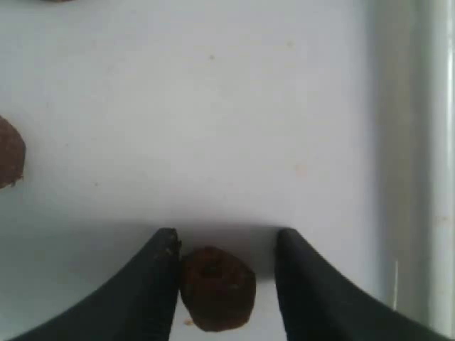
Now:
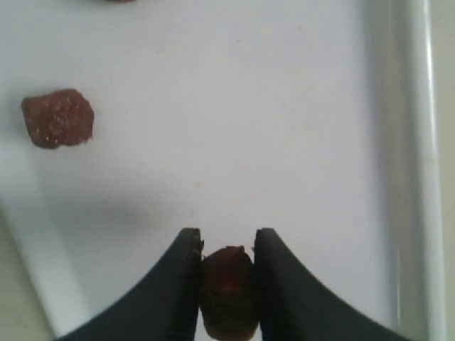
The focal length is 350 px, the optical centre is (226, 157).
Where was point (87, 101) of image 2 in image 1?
[16, 131]
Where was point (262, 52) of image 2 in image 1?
[244, 80]
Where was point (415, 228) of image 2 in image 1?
[420, 297]
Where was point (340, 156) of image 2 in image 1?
[335, 210]
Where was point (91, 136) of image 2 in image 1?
[21, 175]
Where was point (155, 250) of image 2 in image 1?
hidden
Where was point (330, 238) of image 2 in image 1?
hidden
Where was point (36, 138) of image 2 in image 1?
out of view
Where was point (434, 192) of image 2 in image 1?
[445, 257]
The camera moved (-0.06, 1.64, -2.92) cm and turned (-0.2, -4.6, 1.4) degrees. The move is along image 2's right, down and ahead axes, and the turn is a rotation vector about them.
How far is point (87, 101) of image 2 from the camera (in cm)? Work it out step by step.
Match in image 1: (16, 131)
Lens distortion: small
Corrected for the turn = (16, 131) rotated by (0.2, 4.6, -1.4) degrees = (52, 136)
Shift in x = 52 - 87 = -35 px
Pixels from centre = 52 - 226 = -174 px
Depth = (focal length * move right - pixels from centre * move ahead) / shift = (350 * (-0.06) - (-174) * (-2.92)) / (-35) = (-21 - 508.08) / (-35) = -529.08 / (-35) = 15.1 cm
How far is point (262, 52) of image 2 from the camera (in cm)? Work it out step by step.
Match in image 1: (244, 80)
Lens distortion: small
Corrected for the turn = (244, 80) rotated by (0.2, 4.6, -1.4) degrees = (270, 77)
Shift in y = 77 - 52 = 25 px
Pixels from centre = 77 - 157 = -80 px
Depth = (focal length * move down - pixels from centre * move ahead) / shift = (350 * 1.64 - (-80) * (-2.92)) / 25 = (574 - 233.6) / 25 = 340.4 / 25 = 13.6 cm
